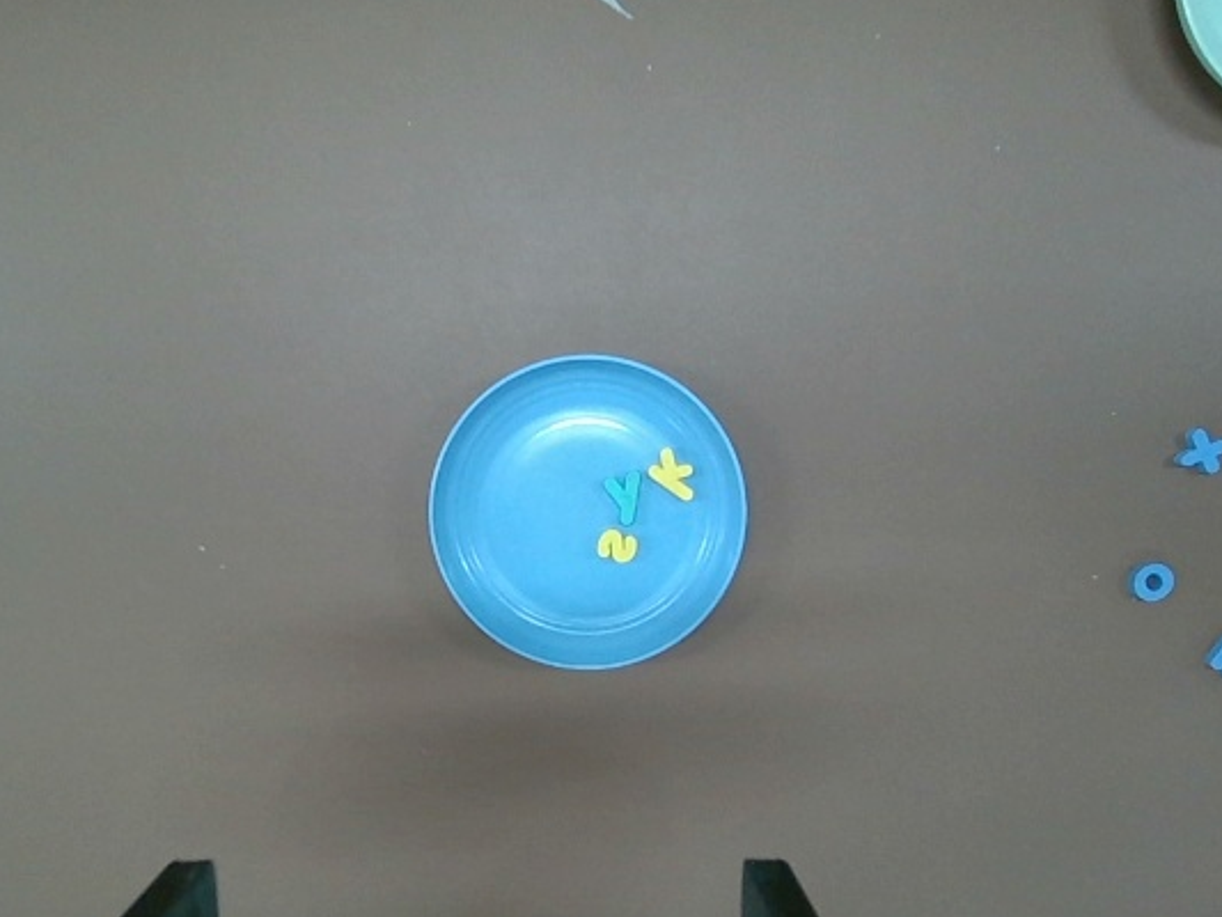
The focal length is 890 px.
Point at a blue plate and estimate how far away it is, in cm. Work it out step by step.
Location: (574, 551)
Edges: (429, 512), (746, 512)
Span in the image = 746 − 429 = 317 px
Physical span ≈ 19.7 cm
Distance from the camera = focal length × physical span ÷ span in the image = 890 × 19.7 ÷ 317 = 55.3 cm
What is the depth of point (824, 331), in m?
0.556
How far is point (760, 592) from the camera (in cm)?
58.3
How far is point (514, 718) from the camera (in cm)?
60.2
